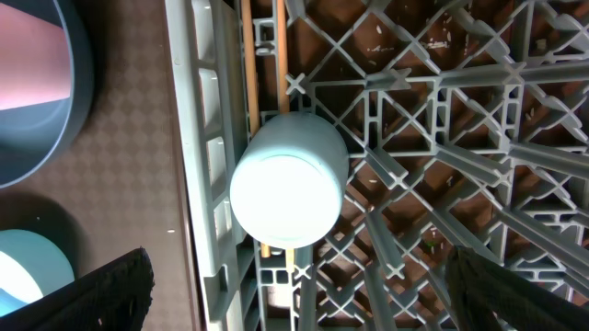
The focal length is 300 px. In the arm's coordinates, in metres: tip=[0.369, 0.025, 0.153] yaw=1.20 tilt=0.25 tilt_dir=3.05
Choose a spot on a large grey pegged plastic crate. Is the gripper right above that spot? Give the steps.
Large grey pegged plastic crate: at (240, 275)
Going straight down, the gripper lands at: (299, 213)
Offset right in the picture ≈ -0.047 m
Offset up in the picture ≈ -0.072 m
Picture right, in the arm's axes = (cos(yaw), sin(yaw)) = (cos(1.20), sin(1.20)) = (0.362, 0.932)
Picture up, in the arm's axes = (-sin(yaw), cos(yaw)) = (-0.932, 0.362)
Move = offset right * picture right + offset up * picture up = -0.047 * (0.362, 0.932) + (-0.072) * (-0.932, 0.362) = (0.050, -0.070) m
Target = tip + move = (0.369, 0.025) + (0.050, -0.070) = (0.419, -0.045) m
Length of the move = sqrt(0.050^2 + (-0.070)^2) = 0.086 m
Lined up (within 0.02 m)? 0.086 >= 0.02, so no
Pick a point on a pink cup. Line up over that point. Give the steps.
Pink cup: at (35, 74)
Going straight down, the gripper lands at: (299, 213)
Offset right in the picture ≈ -0.178 m
Offset up in the picture ≈ 0.074 m
Picture right, in the arm's axes = (cos(yaw), sin(yaw)) = (cos(1.20), sin(1.20)) = (0.362, 0.932)
Picture up, in the arm's axes = (-sin(yaw), cos(yaw)) = (-0.932, 0.362)
Move = offset right * picture right + offset up * picture up = -0.178 * (0.362, 0.932) + 0.074 * (-0.932, 0.362) = (-0.133, -0.139) m
Target = tip + move = (0.369, 0.025) + (-0.133, -0.139) = (0.236, -0.114) m
Length of the move = sqrt((-0.133)^2 + (-0.139)^2) = 0.192 m
Lined up before moving (within 0.02 m)? 0.192 >= 0.02, so no
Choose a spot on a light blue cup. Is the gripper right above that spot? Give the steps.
Light blue cup: at (35, 267)
Going straight down, the gripper lands at: (299, 213)
Offset right in the picture ≈ -0.230 m
Offset up in the picture ≈ -0.083 m
Picture right, in the arm's axes = (cos(yaw), sin(yaw)) = (cos(1.20), sin(1.20)) = (0.362, 0.932)
Picture up, in the arm's axes = (-sin(yaw), cos(yaw)) = (-0.932, 0.362)
Move = offset right * picture right + offset up * picture up = -0.230 * (0.362, 0.932) + (-0.083) * (-0.932, 0.362) = (-0.006, -0.244) m
Target = tip + move = (0.369, 0.025) + (-0.006, -0.244) = (0.363, -0.219) m
Length of the move = sqrt((-0.006)^2 + (-0.244)^2) = 0.244 m
Lined up (within 0.02 m)? 0.244 >= 0.02, so no
